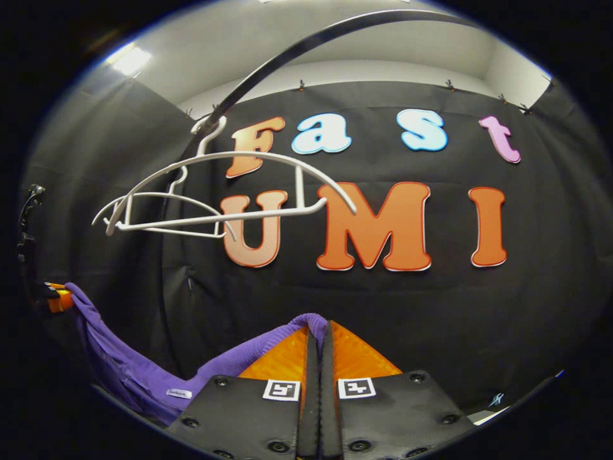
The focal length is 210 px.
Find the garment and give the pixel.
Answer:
[116,365]

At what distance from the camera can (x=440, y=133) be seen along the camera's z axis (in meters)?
0.563

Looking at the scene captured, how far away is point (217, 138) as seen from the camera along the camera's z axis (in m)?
0.863

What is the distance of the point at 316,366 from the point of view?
0.081 meters

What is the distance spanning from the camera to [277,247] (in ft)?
2.361

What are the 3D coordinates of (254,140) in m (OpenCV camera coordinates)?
(-0.225, -0.432, 0.791)

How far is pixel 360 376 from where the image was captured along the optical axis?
69 millimetres

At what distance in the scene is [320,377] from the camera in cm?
7.2

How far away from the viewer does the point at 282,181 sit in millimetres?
720

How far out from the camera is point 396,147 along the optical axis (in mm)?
613

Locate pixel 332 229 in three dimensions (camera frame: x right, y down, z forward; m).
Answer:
(0.084, -0.001, 0.653)

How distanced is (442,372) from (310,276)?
2.376 feet

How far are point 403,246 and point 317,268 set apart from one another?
0.945 feet

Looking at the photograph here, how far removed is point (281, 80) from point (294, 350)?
5.438ft

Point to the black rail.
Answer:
(301, 48)

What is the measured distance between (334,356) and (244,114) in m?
1.094

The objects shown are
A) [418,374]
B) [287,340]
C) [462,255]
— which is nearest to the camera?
[418,374]

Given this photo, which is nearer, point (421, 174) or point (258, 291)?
point (421, 174)

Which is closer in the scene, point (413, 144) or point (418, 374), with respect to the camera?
point (418, 374)
